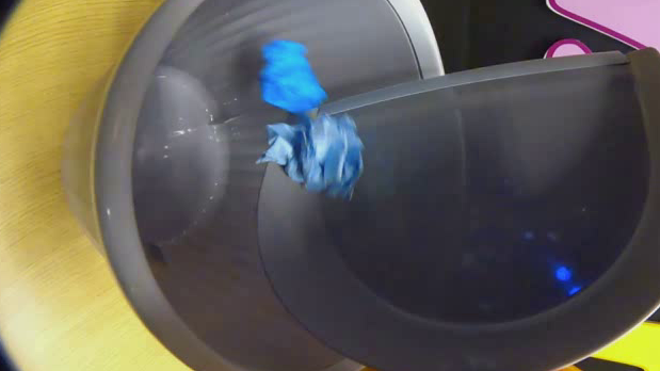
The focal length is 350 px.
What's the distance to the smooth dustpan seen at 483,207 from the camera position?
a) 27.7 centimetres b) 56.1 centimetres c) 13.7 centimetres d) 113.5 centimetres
c)

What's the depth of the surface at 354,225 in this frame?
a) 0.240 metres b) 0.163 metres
b)

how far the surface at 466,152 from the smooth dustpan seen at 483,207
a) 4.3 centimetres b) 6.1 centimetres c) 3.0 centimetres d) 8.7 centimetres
c)

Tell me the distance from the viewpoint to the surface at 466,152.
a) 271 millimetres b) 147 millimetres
b)

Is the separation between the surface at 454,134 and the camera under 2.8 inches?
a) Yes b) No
b)

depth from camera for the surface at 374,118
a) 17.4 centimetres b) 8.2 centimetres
a)

